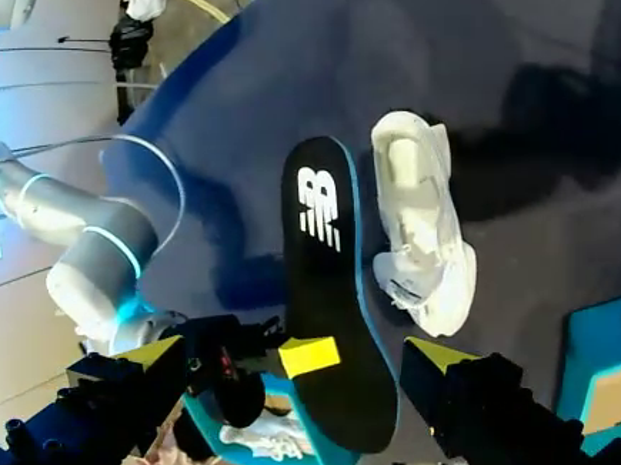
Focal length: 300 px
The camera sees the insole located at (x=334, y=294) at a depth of 19.9 cm.
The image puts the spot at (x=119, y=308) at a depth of 31.4 cm.
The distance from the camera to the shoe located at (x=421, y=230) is 30.7 cm.
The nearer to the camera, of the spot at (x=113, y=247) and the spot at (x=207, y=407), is the spot at (x=207, y=407).
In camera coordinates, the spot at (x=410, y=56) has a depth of 34.1 cm.
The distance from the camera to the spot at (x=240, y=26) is 45.2 cm.
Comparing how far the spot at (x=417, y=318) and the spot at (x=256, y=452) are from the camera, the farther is the spot at (x=256, y=452).
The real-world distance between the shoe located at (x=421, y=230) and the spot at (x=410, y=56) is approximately 23.7 cm.
